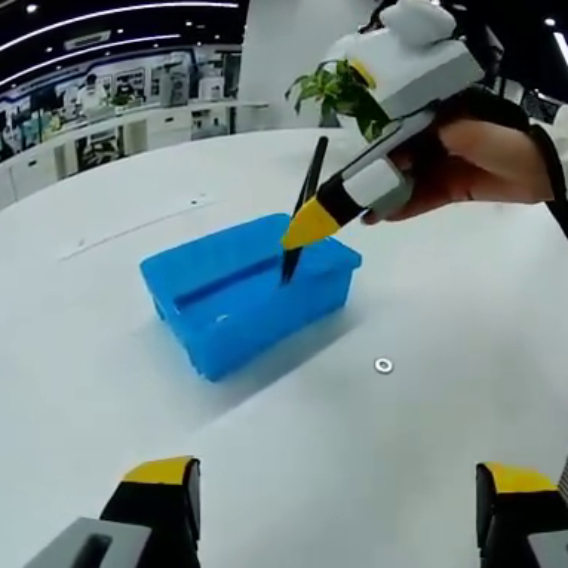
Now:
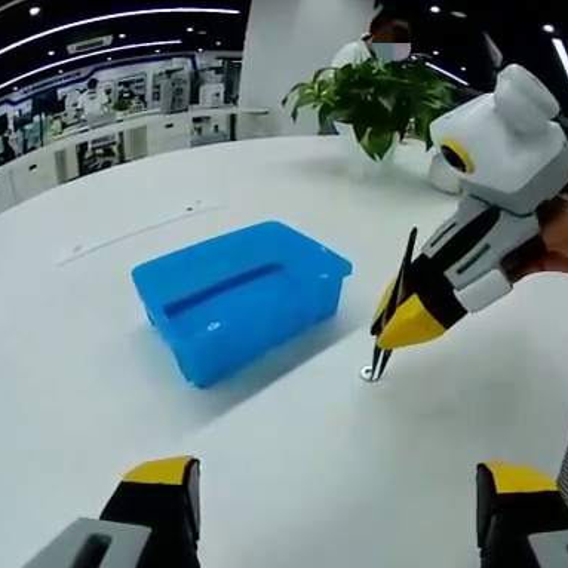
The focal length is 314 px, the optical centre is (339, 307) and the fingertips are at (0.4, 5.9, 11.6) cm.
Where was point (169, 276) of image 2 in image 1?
[179, 268]
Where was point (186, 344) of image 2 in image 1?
[197, 337]
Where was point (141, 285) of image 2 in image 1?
[150, 277]
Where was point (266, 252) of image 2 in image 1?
[274, 245]
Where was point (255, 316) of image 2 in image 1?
[265, 308]
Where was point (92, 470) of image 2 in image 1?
[97, 469]
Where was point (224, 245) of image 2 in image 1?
[233, 237]
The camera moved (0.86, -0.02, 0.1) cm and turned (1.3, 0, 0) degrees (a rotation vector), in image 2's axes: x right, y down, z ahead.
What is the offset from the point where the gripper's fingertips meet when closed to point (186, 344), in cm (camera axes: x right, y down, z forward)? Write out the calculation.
Same point in image 1: (197, 337)
Lens distortion: too large to triangulate
Estimated depth ~ 18.4 cm
Right of the camera ~ -9.9 cm
Down from the camera ~ 2.4 cm
From the fingertips = (right, down, depth) - fingertips = (-9.9, 2.4, 18.4) - (0.4, 5.9, 11.6) = (-10.3, -3.5, 6.8) cm
Would closing now pinch that exact spot? no
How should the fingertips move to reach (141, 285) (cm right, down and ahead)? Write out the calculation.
Same point in image 1: (150, 277)
Lens distortion: too large to triangulate
Estimated depth ~ 22.6 cm
Right of the camera ~ -16.6 cm
Down from the camera ~ -1.8 cm
From the fingertips = (right, down, depth) - fingertips = (-16.6, -1.8, 22.6) - (0.4, 5.9, 11.6) = (-17.0, -7.7, 11.0) cm
Would closing now pinch that exact spot? no
